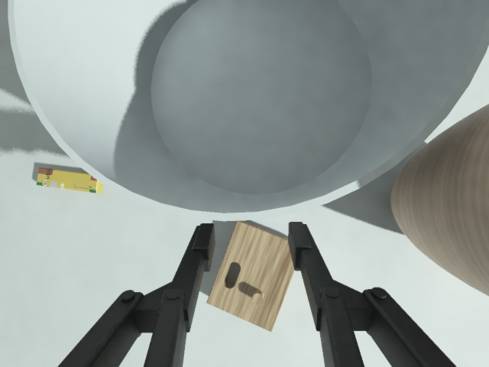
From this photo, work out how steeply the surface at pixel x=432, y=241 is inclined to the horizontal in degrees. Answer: 87°
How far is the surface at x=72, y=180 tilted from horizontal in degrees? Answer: 0°
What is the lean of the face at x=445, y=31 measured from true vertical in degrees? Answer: 1°
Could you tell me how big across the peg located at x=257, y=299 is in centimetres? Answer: 0.7 cm
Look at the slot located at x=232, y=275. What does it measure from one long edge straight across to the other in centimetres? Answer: 0.9 cm
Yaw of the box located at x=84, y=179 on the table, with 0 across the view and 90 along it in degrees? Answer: 7°
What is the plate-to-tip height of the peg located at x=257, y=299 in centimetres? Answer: 0.8 cm
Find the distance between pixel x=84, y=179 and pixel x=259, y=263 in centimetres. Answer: 14.6 cm
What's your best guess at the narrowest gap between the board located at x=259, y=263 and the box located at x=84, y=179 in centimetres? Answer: 10.8 cm
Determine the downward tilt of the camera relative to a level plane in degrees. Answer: 82°
